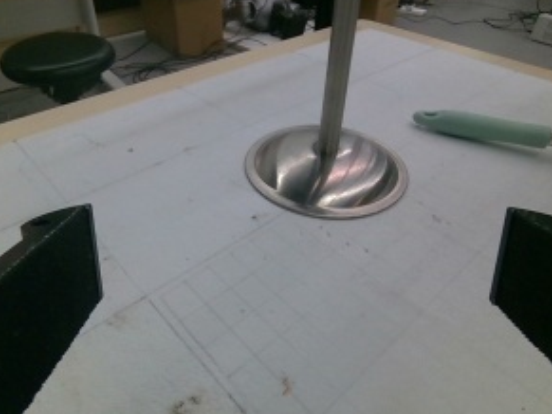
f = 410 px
What's the camera's distance to the spot at 294,346 in mm? No need to be exact. -> 245 mm
How far is the spot at 25,348 located from the spot at 416,19 in mm? No need to be exact. -> 3420 mm
Could you tell me how far apart the spot at 393,187 and the spot at 42,48 really are in mm? No need to be exact. -> 1203 mm
Say how much deeper the spot at 42,48 sits than the spot at 6,162. I need it in mm. No need to be exact. -> 788 mm
I'd like the distance from the camera to the spot at 543,147. I need it in mm. No need to be exact. -> 416 mm
Which of these two is further from the camera: the spot at 416,19, the spot at 25,348? -> The spot at 416,19
Give me the depth of the spot at 393,187. I need it in mm. No need to be exact. -> 367 mm
